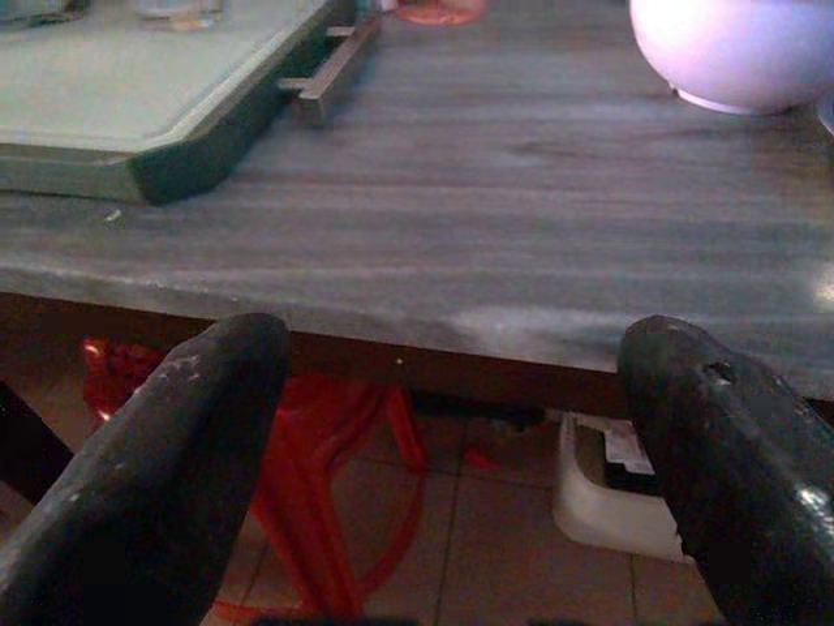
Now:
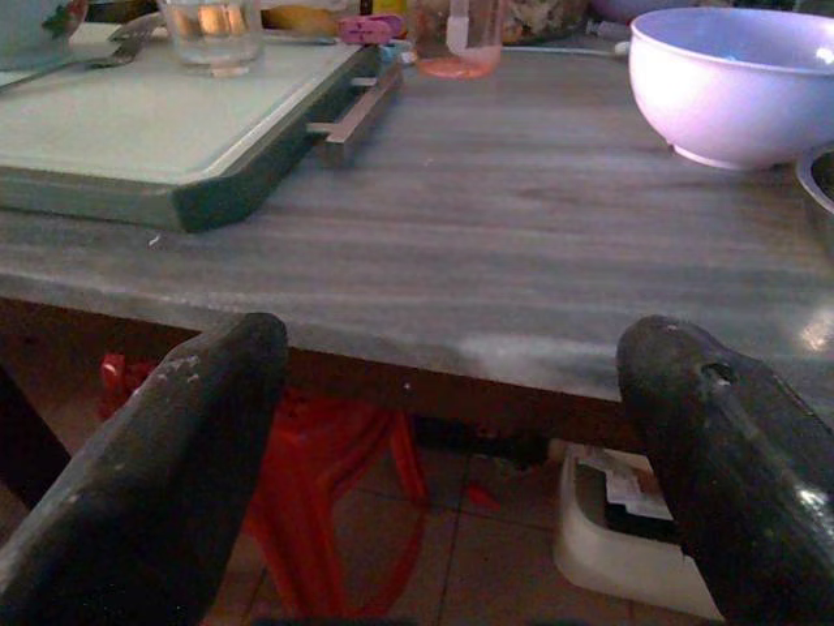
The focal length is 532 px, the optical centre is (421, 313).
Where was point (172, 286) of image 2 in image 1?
[135, 266]
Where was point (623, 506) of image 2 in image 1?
[622, 465]
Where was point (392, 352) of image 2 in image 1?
[381, 330]
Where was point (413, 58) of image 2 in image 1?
[393, 4]
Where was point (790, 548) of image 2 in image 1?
on the gripper
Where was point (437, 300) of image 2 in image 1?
[427, 271]
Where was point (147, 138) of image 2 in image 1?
[100, 102]
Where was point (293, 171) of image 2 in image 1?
[266, 133]
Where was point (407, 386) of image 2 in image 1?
[399, 361]
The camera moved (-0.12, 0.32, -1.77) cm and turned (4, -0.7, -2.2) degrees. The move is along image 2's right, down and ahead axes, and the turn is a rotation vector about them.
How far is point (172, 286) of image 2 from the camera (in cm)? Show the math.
Same point in image 1: (135, 266)
Lens distortion: small
Without the rotation = (135, 266) rotated by (-4, 0.7, 2.2) degrees = (146, 293)
Parallax in x = 146 - 172 = -26 px
Pixels from centre = 146 - 421 = -275 px
Depth = (focal length · move right - pixels from centre · move ahead) / parallax = (532 · (-0.12) - (-275) · (-1.77)) / (-26) = (-63.84 - 486.75) / (-26) = -550.59 / (-26) = 21.2 cm
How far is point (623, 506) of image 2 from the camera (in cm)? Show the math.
Same point in image 1: (622, 465)
Lens distortion: small
Without the rotation = (622, 465) rotated by (-4, 0.7, 2.2) degrees = (627, 515)
Parallax in y = 515 - 506 = 9 px, too small to triangulate
Depth by eye ≈ 67.4 cm
